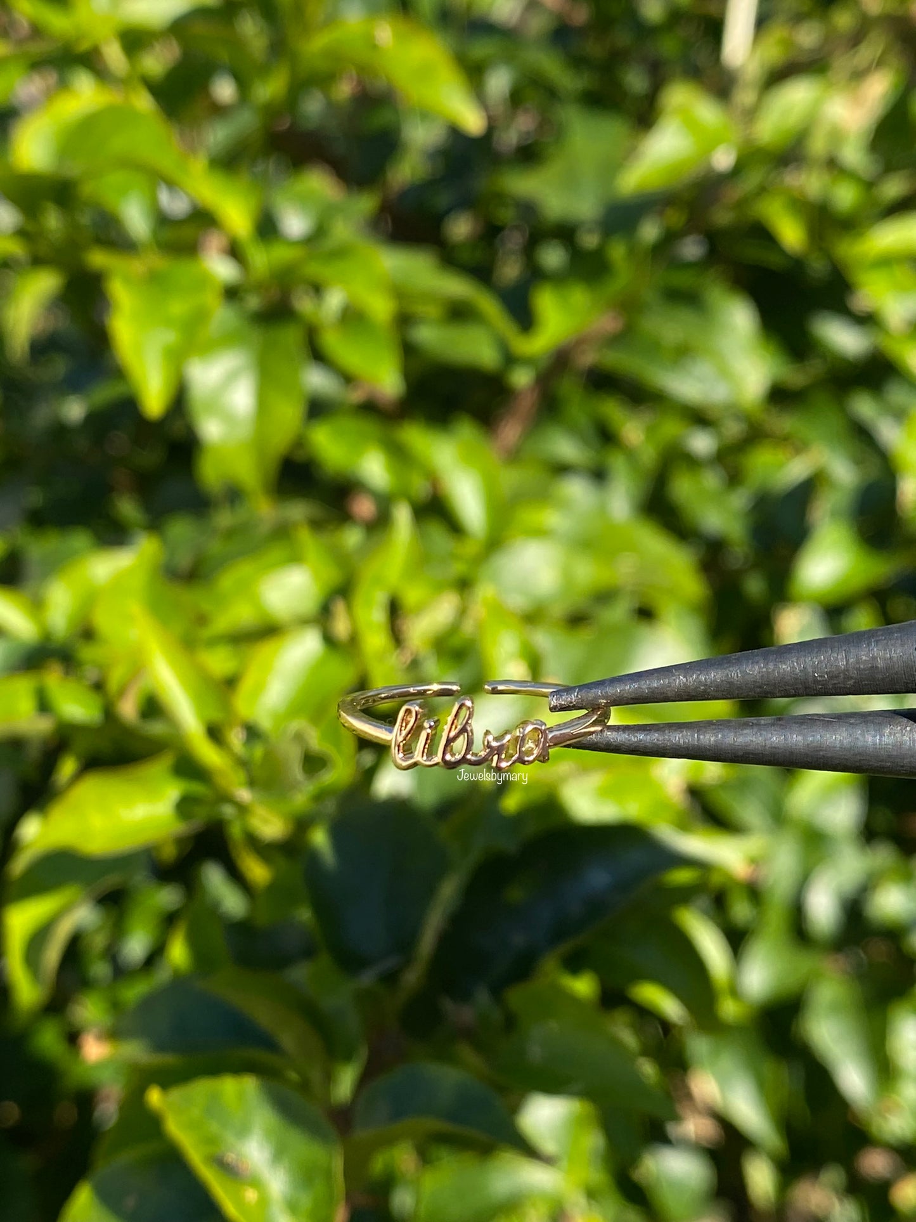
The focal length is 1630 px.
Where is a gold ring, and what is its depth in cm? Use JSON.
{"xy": [459, 727], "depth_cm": 11.8}
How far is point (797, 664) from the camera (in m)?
0.10
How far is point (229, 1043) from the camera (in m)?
0.15
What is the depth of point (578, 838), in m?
0.16
